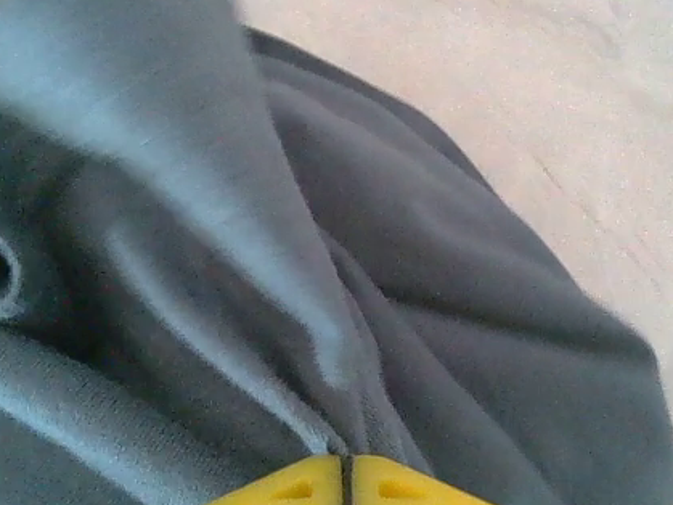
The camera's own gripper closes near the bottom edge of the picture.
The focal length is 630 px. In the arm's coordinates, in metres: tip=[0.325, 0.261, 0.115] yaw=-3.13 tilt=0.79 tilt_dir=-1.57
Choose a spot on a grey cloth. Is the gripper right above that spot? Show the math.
Grey cloth: pixel (154, 261)
Where the gripper would land: (342, 482)
Error right in the image ≈ -0.037 m
Error up in the image ≈ 0.041 m
Image right, in the arm's axes = (cos(yaw), sin(yaw)) = (cos(-3.13), sin(-3.13)) = (-1.000, -0.012)
Image up, in the arm's axes = (-sin(yaw), cos(yaw)) = (0.012, -1.000)
Move = error right × image right + error up × image up = -0.037 × (-1.000, -0.012) + 0.041 × (0.012, -1.000) = (0.037, -0.041) m
Target = tip + move = (0.325, 0.261) + (0.037, -0.041) = (0.362, 0.220) m
Length of the move = √(0.037² + (-0.041)²) = 0.055 m
Lined up (within 0.02 m)? 0.055 ≥ 0.02, so no
